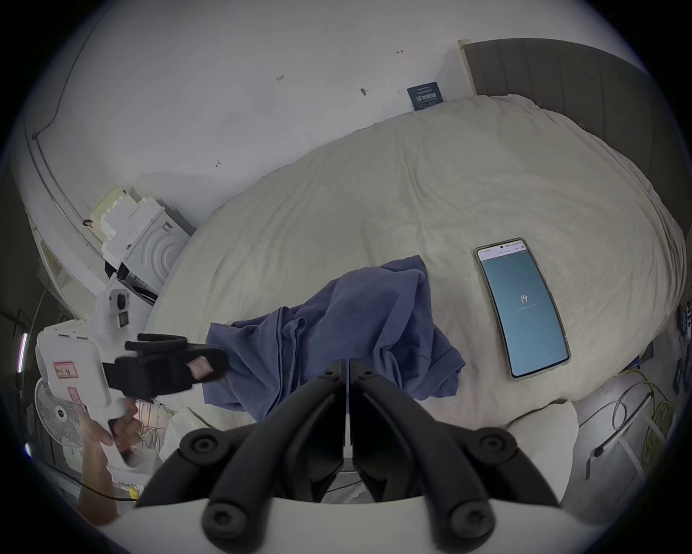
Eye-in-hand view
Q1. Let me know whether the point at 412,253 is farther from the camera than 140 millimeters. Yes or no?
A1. yes

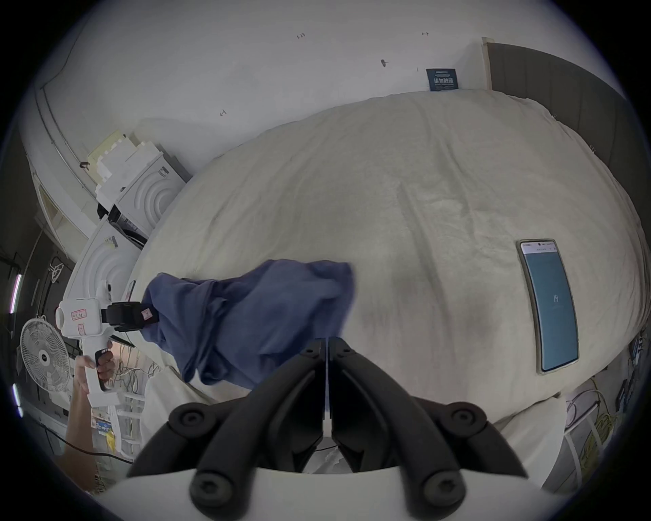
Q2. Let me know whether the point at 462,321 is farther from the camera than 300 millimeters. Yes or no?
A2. no

